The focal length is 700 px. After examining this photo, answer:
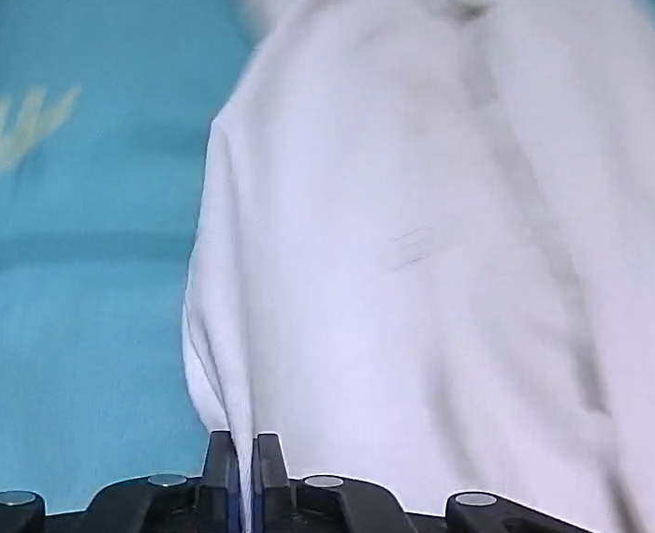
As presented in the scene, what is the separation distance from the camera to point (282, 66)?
0.35 metres

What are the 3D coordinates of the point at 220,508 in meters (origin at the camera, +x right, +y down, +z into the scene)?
(-0.017, 0.039, 0.107)

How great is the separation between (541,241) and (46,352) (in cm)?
21.8

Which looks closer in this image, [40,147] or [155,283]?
[155,283]

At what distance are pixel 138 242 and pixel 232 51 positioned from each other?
0.14m

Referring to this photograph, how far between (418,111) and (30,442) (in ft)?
0.80

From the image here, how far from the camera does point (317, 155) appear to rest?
318 millimetres

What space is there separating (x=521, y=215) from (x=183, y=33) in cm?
21.9

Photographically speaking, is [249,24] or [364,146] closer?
[364,146]

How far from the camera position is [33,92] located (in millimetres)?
354

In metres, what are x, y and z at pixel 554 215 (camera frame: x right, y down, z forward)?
(0.107, -0.024, 0.317)

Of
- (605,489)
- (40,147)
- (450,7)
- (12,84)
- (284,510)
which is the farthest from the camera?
(450,7)

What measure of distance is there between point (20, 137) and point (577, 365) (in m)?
0.29

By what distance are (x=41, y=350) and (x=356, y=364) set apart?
126 millimetres

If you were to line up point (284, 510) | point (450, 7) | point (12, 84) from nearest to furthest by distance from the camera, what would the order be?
point (284, 510)
point (12, 84)
point (450, 7)

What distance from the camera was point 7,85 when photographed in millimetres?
364

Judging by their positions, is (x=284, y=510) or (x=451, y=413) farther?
(x=451, y=413)

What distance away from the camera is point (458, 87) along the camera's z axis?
14.47 inches

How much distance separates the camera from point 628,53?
0.41 m

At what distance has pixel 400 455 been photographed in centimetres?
23.4

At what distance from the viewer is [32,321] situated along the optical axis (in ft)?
0.89

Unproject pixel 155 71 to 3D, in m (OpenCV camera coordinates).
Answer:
(-0.092, -0.107, 0.361)

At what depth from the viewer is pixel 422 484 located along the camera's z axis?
229 millimetres
